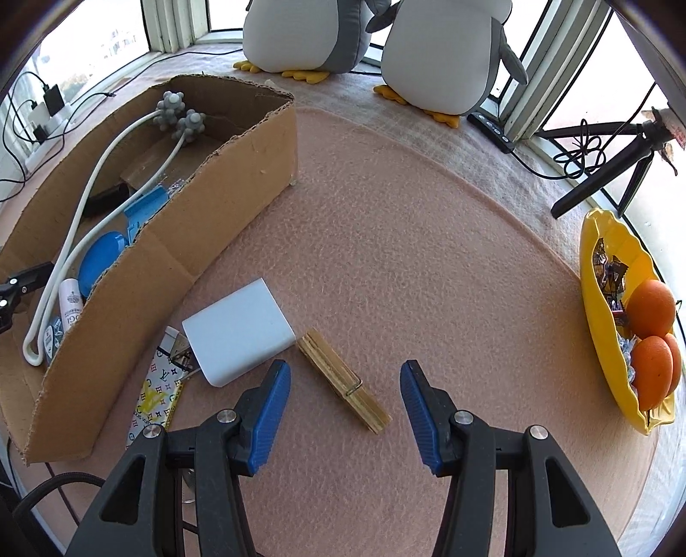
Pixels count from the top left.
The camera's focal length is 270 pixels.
The distance between the lens and the cardboard box at [136, 312] is ten centimetres.
In this image, the depth of the wooden clothespin at [344, 379] is roughly twelve centimetres.
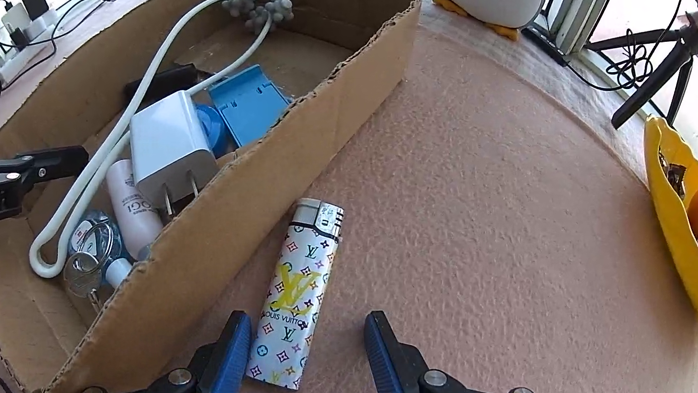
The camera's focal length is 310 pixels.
The distance between the lens and the blue holder at [248, 101] is sixteen centimetres.
In this image, the depth of the cardboard box at [364, 56] is roughly ten centimetres.
